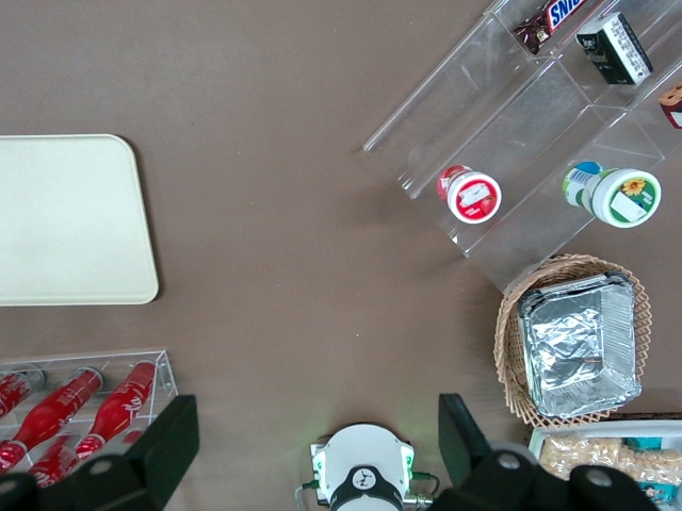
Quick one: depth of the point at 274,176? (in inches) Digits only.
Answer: 23.6
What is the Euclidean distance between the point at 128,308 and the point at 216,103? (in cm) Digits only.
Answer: 34.9
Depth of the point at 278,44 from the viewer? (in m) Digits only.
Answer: 0.547
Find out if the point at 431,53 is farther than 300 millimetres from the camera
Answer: yes
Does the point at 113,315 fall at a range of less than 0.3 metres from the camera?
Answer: no
